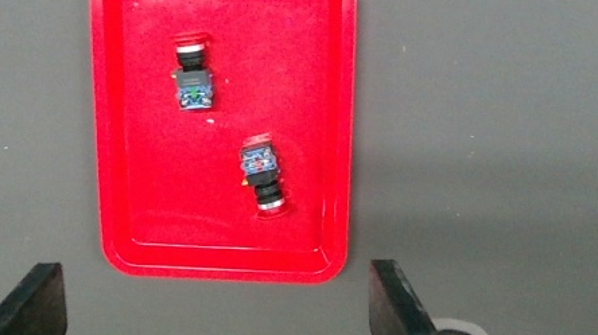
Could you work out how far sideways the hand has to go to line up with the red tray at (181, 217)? left 6.9 cm
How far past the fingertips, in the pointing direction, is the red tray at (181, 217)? 41.0 cm
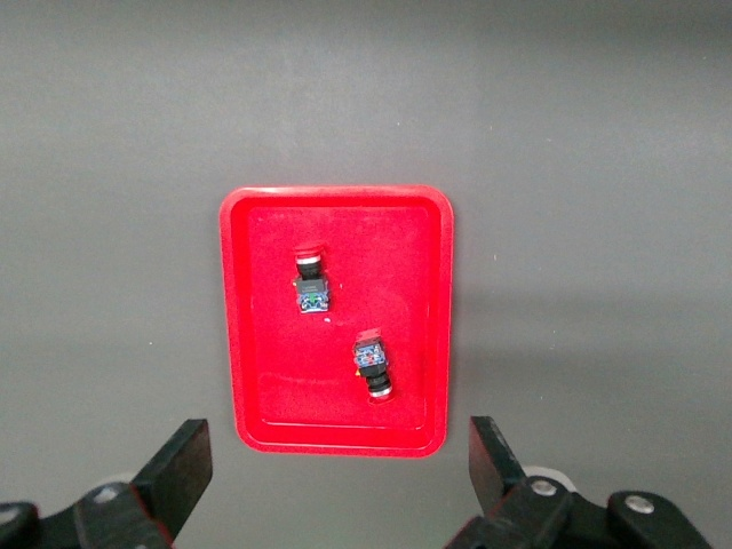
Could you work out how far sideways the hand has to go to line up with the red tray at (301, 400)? left 7.9 cm
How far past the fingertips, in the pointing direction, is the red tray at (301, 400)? 40.1 cm
